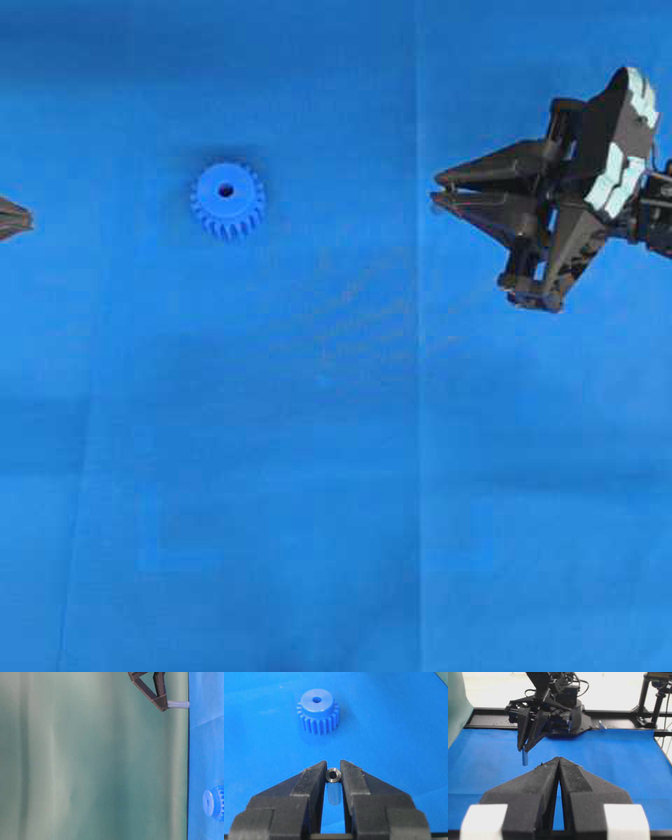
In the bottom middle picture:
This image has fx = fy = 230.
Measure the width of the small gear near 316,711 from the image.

About 61 mm.

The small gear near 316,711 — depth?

312 mm from the camera.

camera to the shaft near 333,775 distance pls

Close to 155 mm.

